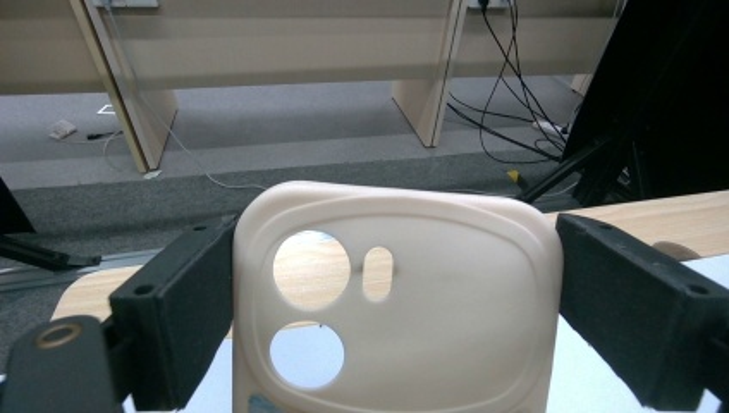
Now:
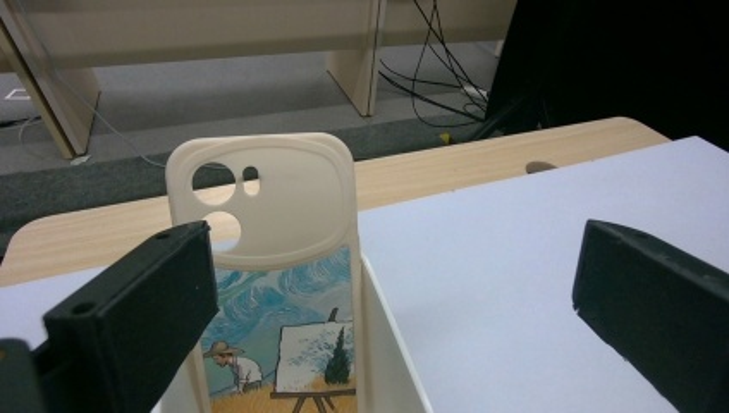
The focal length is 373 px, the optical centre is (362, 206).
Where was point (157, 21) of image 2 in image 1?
[234, 47]
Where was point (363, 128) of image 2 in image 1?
[426, 159]
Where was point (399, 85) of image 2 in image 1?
[466, 116]
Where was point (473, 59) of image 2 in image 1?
[548, 92]
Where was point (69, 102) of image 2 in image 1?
[149, 120]
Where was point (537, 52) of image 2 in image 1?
[630, 90]
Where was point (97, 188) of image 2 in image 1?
[163, 203]
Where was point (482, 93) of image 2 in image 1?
[557, 129]
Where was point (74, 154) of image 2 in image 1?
[148, 168]
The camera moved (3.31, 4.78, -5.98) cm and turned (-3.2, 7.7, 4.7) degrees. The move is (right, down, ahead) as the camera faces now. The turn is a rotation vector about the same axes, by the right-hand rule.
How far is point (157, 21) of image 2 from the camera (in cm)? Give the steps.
Match in image 1: (234, 47)
Lens distortion: small
Corrected for the turn = (234, 47) rotated by (3.2, -7.7, -4.7) degrees = (156, 25)
Disparity in y = 25 - 21 = 4 px, too small to triangulate
Depth ≈ 126.8 cm
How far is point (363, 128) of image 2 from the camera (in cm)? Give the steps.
Match in image 1: (426, 159)
Lens distortion: small
Corrected for the turn = (426, 159) rotated by (3.2, -7.7, -4.7) degrees = (371, 135)
Disparity in x = 371 - 363 = 8 px, too small to triangulate
Depth ≈ 169.9 cm
